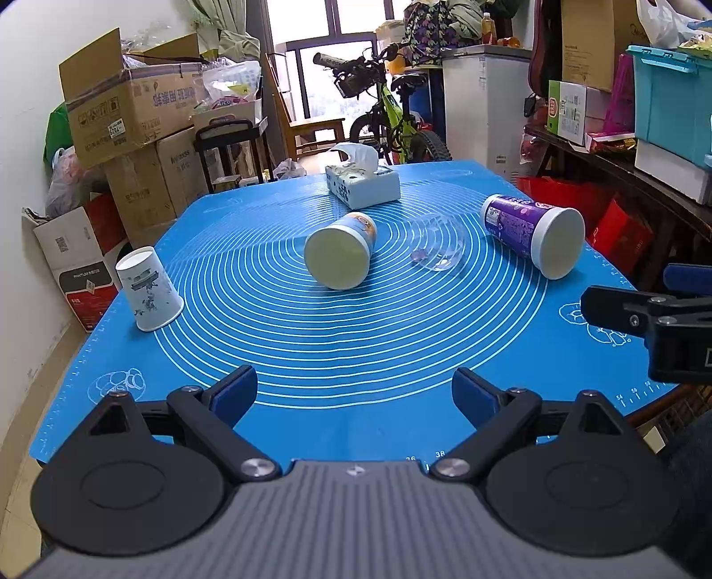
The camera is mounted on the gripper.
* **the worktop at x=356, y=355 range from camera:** 26.4cm
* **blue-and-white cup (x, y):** x=340, y=251
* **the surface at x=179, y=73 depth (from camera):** 75.4cm
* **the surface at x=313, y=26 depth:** 226.8cm
